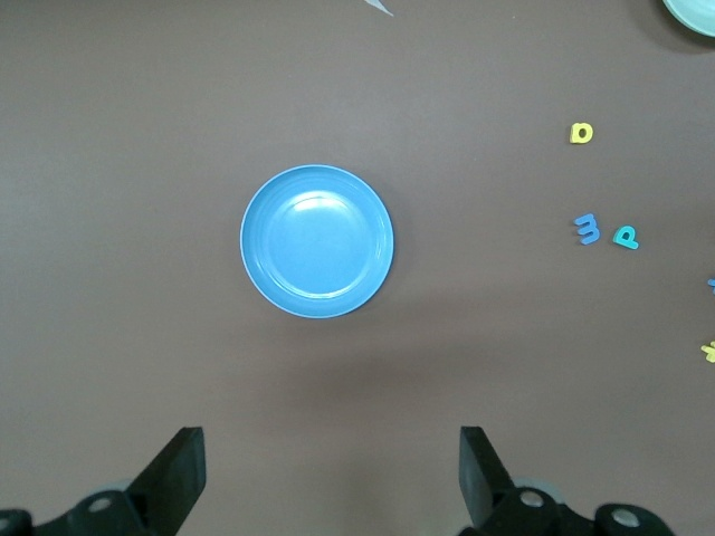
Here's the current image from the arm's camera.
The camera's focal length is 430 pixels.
For the jaws to point directly at the blue plate @ x=316, y=228, the camera frame direction is up.
The lateral move that lines the hand up with the blue plate @ x=316, y=228 is 1.9 inches to the left.
Looking down the gripper's axis, the fingertips are behind the blue plate @ x=316, y=228 by 16.3 inches.
